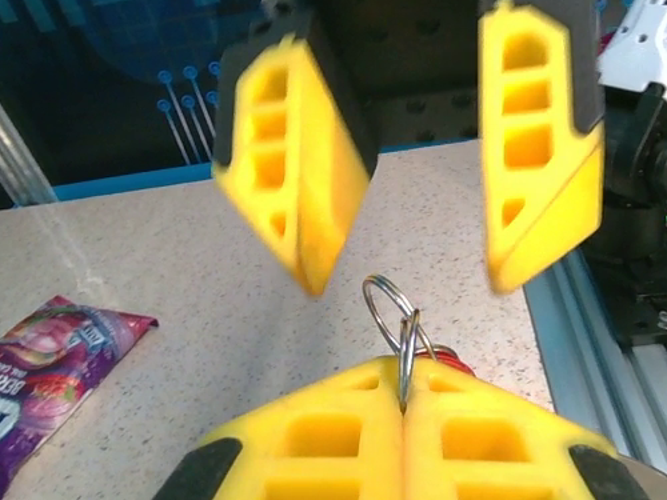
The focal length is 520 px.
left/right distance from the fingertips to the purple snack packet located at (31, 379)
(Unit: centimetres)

29.1 cm left

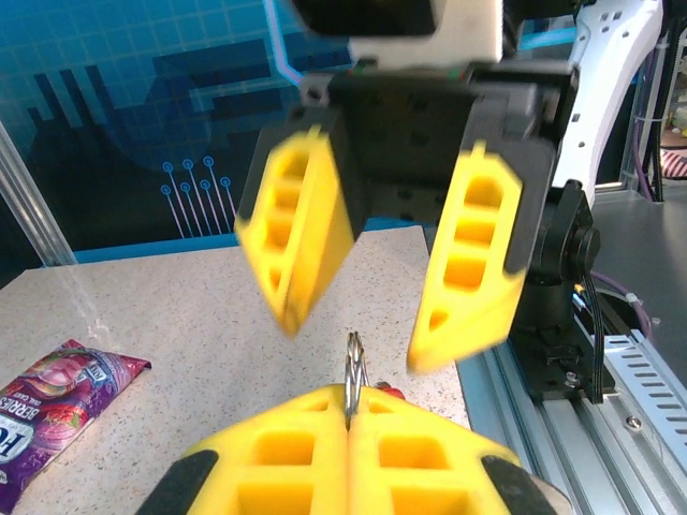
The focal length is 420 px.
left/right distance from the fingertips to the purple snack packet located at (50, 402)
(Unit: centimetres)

28.6 cm left

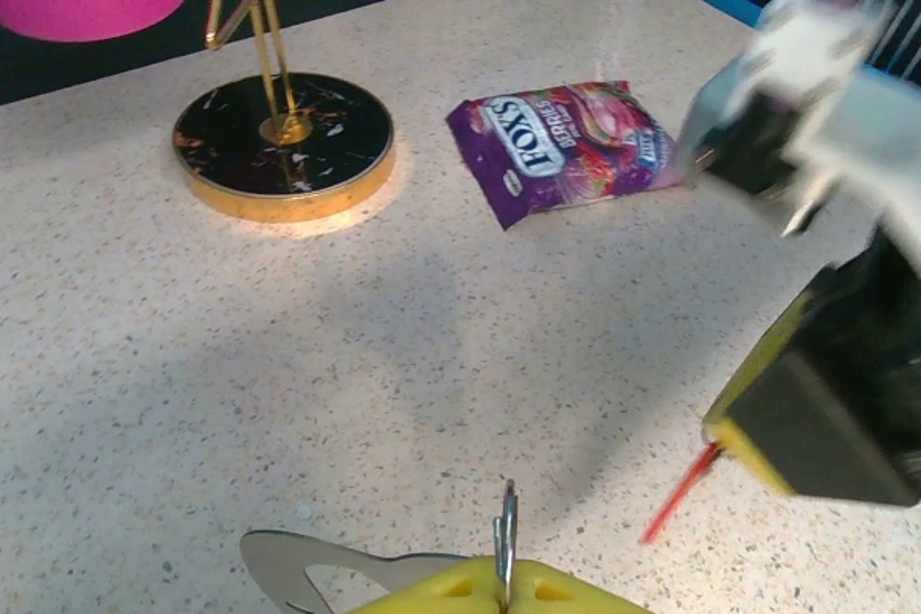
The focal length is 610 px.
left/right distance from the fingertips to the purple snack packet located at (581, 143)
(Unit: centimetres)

5.3 cm right

